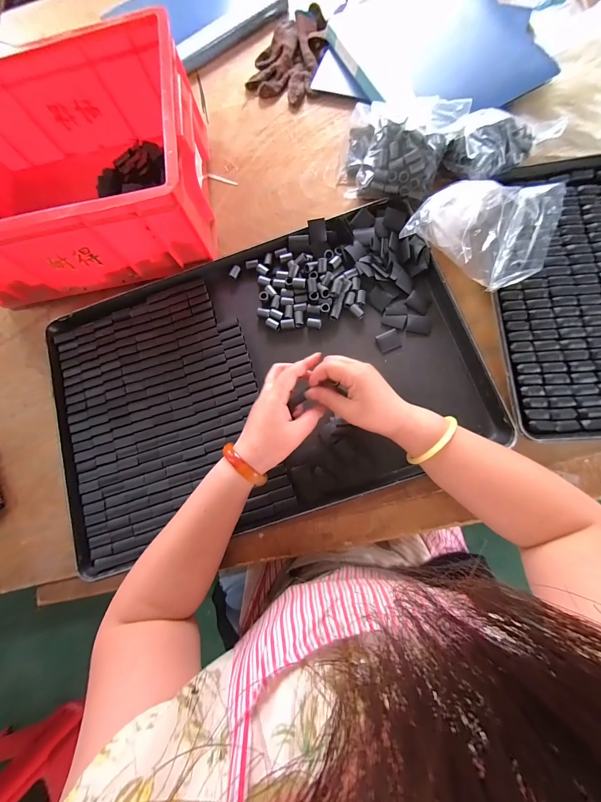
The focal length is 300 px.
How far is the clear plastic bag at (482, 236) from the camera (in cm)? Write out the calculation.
Edges: (399, 236), (552, 236)
True size ≈ 20.3 cm
Apparent size = 552 - 399 = 153 px
Distance from the camera = focal length · true size / apparent size = 300 · 20.3 / 153 = 39.8 cm
